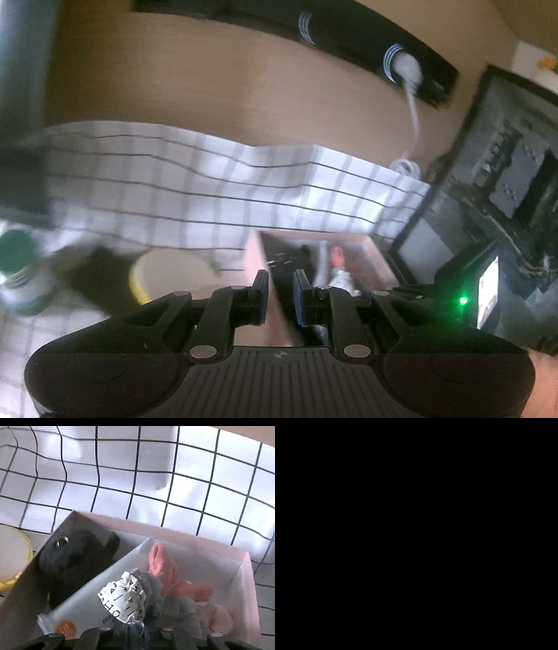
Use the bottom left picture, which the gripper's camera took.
Query: Between the white letter-printed cloth at pixel (124, 599) and the dark plush toy at pixel (76, 557), which is nearer the lens? Use a full sentence.
Result: Weighing the dark plush toy at pixel (76, 557) against the white letter-printed cloth at pixel (124, 599) for camera distance, the nearer is the white letter-printed cloth.
Query: Quick one: the coral-pink cloth at pixel (162, 564) or the spot at pixel (225, 504), which is farther out from the camera? Use a full sentence.
Result: In terms of distance to the camera, between the spot at pixel (225, 504) and the coral-pink cloth at pixel (162, 564) the larger belongs to the spot at pixel (225, 504).
Query: distance camera the checked cloth at pixel (120, 461)
A rough figure will do. Use a full sentence.
Result: The z-distance from the camera to the checked cloth at pixel (120, 461) is 26 cm.
